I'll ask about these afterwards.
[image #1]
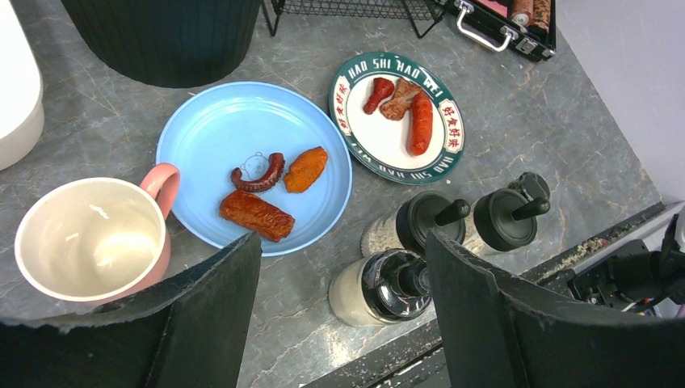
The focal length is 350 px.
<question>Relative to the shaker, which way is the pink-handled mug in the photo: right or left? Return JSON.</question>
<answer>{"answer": "left"}</answer>
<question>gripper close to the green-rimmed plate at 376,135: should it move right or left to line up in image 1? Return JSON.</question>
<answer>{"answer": "right"}</answer>
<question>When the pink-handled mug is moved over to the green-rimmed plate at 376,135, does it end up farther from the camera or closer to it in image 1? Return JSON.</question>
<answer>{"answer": "farther"}</answer>
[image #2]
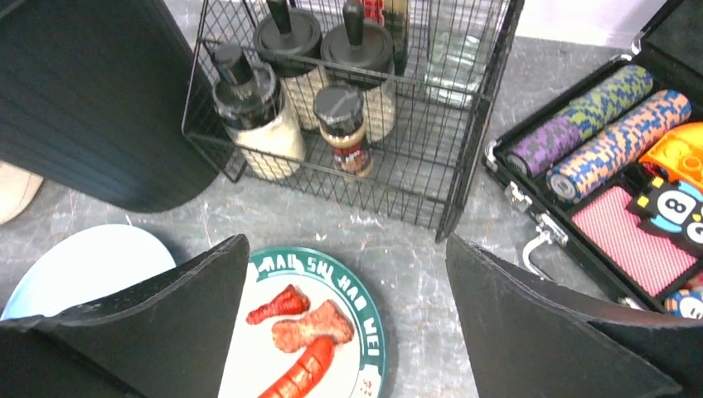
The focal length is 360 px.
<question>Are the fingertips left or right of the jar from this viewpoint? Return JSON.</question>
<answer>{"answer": "right"}</answer>
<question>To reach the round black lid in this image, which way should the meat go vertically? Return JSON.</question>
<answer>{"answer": "up"}</answer>
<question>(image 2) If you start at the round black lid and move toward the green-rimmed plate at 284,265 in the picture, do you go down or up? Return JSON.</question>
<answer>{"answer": "down"}</answer>
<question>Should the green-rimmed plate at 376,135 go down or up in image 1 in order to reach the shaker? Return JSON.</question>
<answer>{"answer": "down"}</answer>
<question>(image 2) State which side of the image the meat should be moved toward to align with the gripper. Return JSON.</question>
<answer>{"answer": "right"}</answer>
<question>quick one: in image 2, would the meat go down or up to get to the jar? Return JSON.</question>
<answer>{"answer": "up"}</answer>
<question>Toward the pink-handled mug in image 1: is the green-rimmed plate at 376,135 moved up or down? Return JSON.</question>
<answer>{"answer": "down"}</answer>
